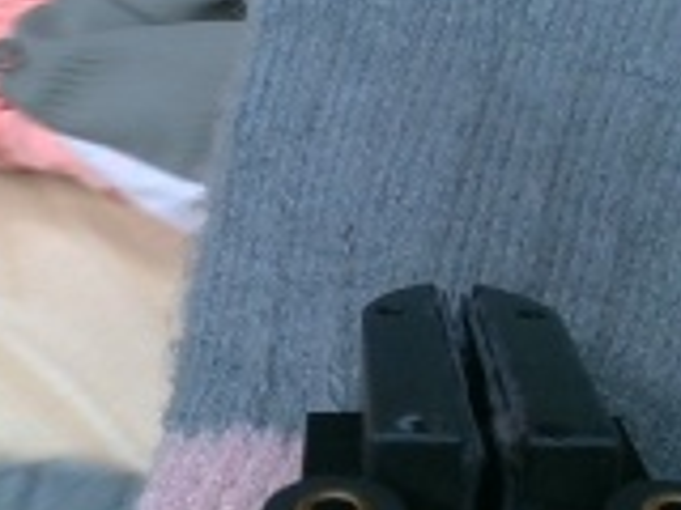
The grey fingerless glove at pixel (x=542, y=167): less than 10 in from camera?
yes

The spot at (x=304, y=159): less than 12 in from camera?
yes

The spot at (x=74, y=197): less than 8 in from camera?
no

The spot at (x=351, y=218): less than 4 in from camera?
no

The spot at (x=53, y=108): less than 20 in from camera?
yes

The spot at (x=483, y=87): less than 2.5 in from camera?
no

